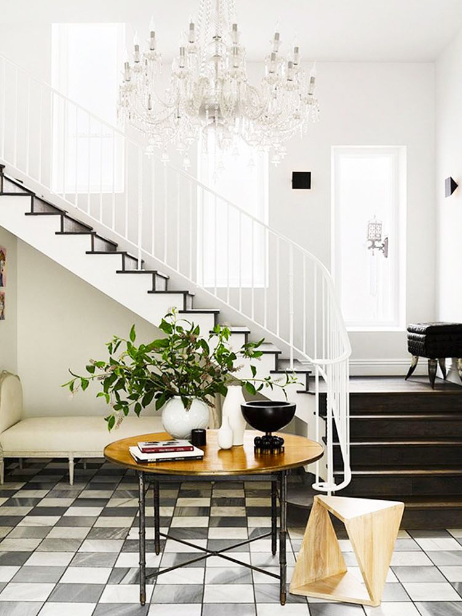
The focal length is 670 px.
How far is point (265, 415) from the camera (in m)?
3.504
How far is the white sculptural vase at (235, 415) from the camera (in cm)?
361.1
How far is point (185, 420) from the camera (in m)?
3.588
